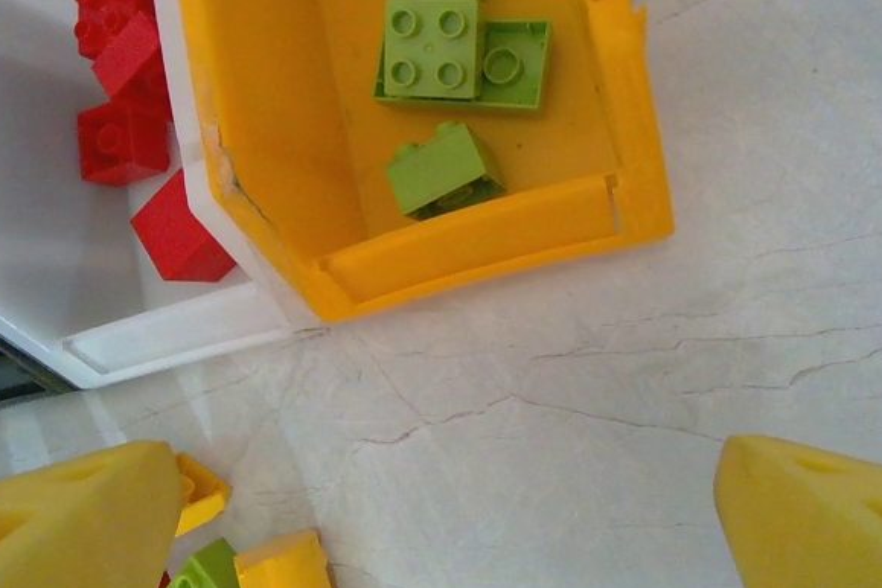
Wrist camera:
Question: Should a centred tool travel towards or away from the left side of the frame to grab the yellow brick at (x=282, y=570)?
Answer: Towards

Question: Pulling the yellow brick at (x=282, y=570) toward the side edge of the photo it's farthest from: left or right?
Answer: Right

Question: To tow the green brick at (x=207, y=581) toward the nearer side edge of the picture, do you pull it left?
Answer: Yes

